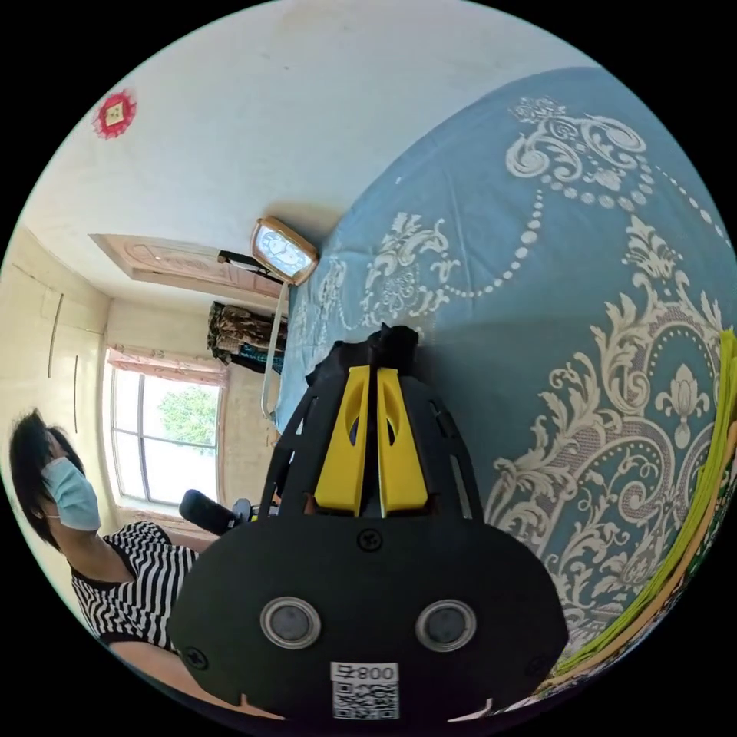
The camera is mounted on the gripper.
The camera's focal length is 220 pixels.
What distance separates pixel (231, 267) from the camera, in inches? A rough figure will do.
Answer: It's about 69 in away.
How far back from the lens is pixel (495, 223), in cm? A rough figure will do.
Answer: 27 cm.
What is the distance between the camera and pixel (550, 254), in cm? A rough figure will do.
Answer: Maybe 20 cm.
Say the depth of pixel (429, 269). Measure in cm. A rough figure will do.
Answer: Pixel (429, 269) sits about 41 cm away.
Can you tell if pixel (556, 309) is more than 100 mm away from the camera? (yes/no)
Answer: Yes
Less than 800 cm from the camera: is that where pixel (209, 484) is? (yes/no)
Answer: Yes
